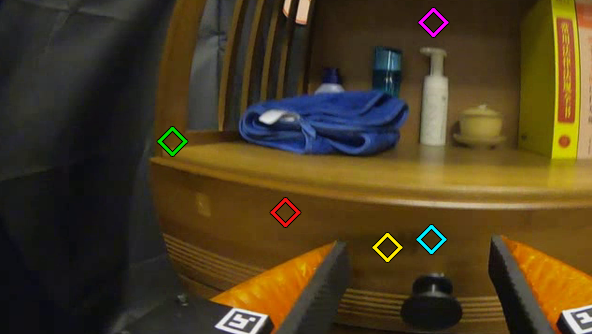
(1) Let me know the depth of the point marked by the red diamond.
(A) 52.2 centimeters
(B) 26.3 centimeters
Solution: B
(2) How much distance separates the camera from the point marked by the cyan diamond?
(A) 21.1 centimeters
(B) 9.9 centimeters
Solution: A
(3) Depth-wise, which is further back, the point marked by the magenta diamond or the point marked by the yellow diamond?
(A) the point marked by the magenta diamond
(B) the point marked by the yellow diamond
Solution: A
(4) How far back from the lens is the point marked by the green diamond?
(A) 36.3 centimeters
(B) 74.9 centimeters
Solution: A
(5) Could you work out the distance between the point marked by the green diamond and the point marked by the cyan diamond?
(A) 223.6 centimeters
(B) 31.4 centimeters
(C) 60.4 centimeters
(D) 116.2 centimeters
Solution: B
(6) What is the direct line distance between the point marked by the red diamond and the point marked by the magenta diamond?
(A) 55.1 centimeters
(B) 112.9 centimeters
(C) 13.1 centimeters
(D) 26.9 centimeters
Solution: A
